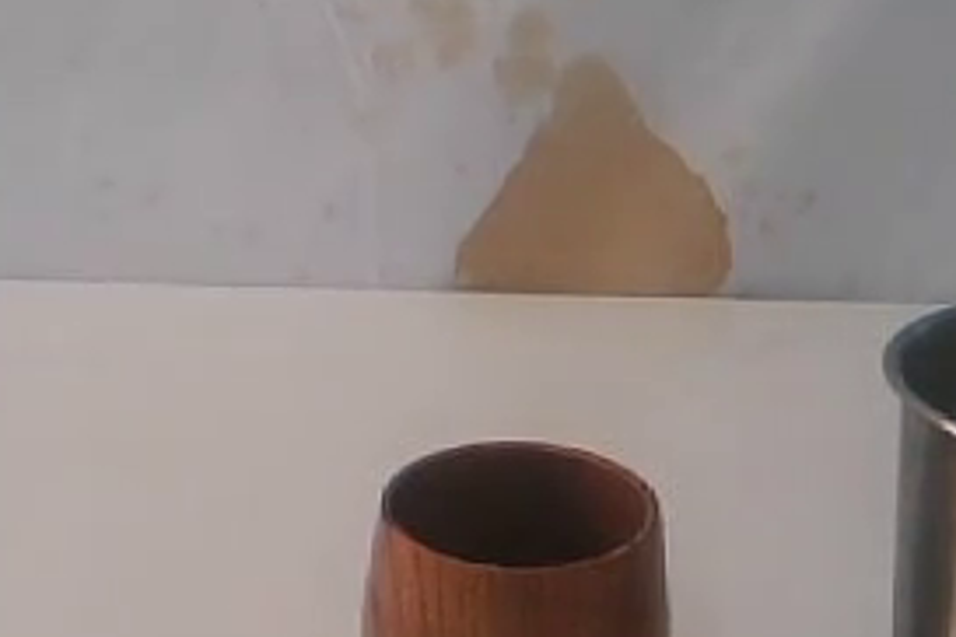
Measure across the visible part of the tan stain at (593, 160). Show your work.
True span ≈ 9.6 cm
Edge pixels: (593, 57), (593, 292)
Apparent span = 292 - 57 = 235 px
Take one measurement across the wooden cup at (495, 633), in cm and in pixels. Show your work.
True span ≈ 7.2 cm
Edge pixels: (365, 633), (667, 633)
Apparent span = 667 - 365 = 302 px
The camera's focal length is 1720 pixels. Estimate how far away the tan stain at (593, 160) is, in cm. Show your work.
Distance from the camera = focal length * true span / apparent span = 1720 * 9.6 / 235 = 70.3 cm
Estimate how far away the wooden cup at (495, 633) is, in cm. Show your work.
Distance from the camera = focal length * true span / apparent span = 1720 * 7.2 / 302 = 41.0 cm
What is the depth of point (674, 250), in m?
0.69
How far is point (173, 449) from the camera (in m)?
0.60
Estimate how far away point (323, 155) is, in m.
0.69
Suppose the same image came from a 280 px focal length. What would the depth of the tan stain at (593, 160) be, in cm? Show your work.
Distance from the camera = focal length * true span / apparent span = 280 * 9.6 / 235 = 11.4 cm
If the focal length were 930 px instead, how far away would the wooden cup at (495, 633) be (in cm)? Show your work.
Distance from the camera = focal length * true span / apparent span = 930 * 7.2 / 302 = 22.2 cm
